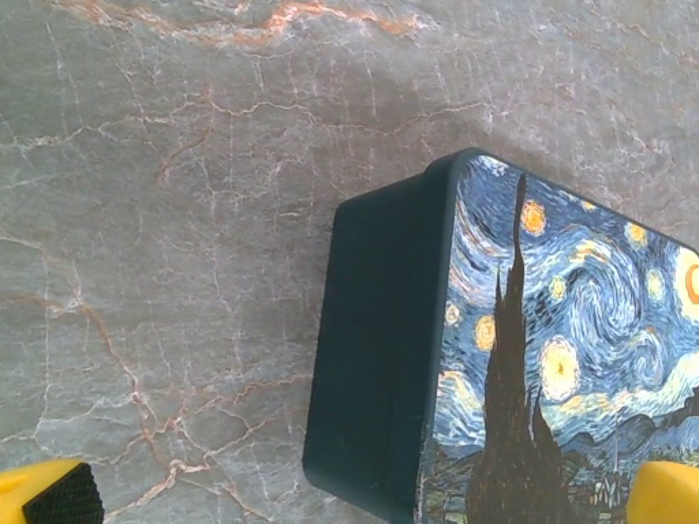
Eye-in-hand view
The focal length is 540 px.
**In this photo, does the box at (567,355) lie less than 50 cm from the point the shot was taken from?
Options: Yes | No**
Yes

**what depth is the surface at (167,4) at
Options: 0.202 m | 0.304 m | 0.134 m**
0.202 m

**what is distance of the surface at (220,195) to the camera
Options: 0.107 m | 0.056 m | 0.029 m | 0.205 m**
0.205 m

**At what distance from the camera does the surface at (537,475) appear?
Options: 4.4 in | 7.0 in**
7.0 in

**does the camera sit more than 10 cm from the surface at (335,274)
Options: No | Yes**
Yes

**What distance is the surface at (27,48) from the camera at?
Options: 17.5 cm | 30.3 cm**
17.5 cm

